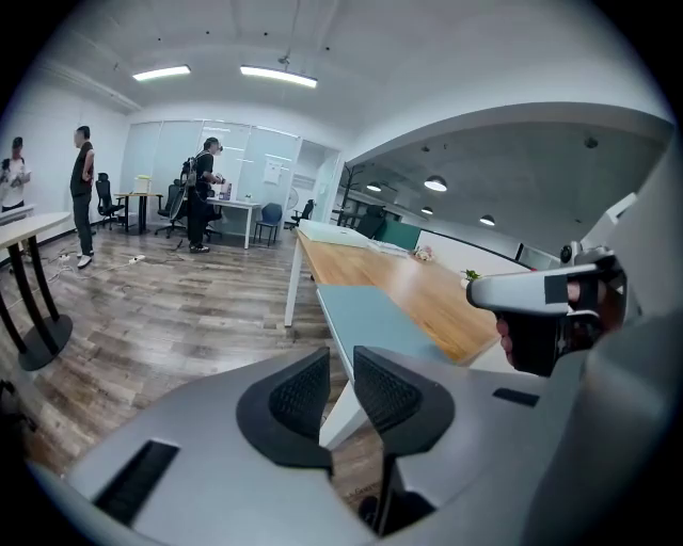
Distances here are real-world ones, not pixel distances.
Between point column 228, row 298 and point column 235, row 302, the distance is 9 cm.
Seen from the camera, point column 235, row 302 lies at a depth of 126 cm.
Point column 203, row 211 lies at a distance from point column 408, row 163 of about 502 cm.
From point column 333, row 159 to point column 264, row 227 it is 233 cm.
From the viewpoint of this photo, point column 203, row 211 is 196 cm away.
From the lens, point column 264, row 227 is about 324 cm away.
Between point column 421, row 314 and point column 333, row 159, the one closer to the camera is point column 421, row 314.
